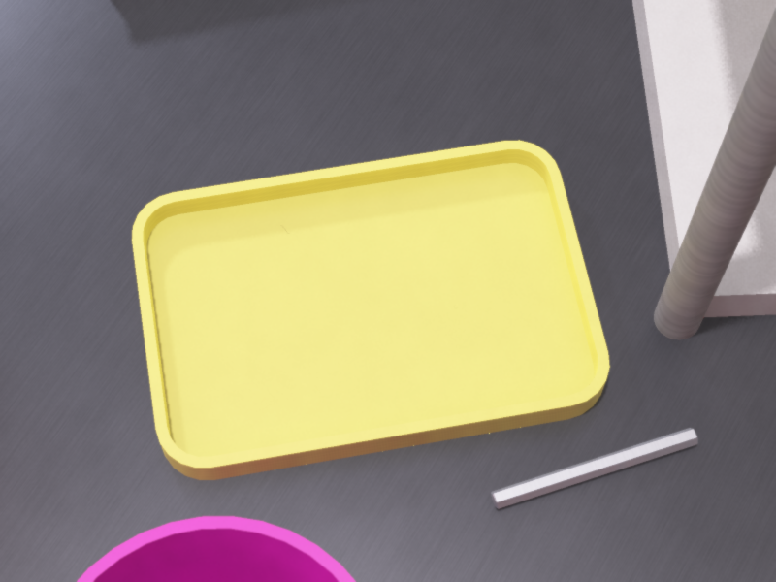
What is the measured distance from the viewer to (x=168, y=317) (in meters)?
0.475

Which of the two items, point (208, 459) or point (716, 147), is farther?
point (716, 147)

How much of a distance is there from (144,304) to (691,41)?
201 millimetres

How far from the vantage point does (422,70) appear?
0.519 metres

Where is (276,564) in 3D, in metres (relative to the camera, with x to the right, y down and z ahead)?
(-0.029, 0.070, 0.391)

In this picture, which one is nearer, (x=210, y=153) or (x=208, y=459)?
(x=208, y=459)

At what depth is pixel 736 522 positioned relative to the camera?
451mm

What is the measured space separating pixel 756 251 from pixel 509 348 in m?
0.083

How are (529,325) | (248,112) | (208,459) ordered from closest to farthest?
(208,459)
(529,325)
(248,112)

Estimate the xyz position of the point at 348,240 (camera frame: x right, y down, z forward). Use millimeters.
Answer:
(-13, -16, 488)

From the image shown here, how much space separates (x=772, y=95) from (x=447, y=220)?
15.8cm

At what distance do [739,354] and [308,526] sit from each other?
5.70 inches

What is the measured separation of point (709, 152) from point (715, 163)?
0.318 feet

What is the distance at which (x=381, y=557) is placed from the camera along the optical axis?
44.6cm

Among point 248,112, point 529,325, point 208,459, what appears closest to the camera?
point 208,459

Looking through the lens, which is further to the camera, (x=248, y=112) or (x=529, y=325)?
(x=248, y=112)

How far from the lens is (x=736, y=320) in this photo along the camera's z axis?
1.574 feet

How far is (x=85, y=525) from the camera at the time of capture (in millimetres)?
450

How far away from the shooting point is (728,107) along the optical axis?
495 millimetres

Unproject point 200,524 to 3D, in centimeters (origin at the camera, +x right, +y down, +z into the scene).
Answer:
(-4.6, 5.7, 36.9)

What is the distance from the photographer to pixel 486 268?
1.587ft

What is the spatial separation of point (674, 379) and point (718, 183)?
0.095 m

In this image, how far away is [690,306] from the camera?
45.4 cm
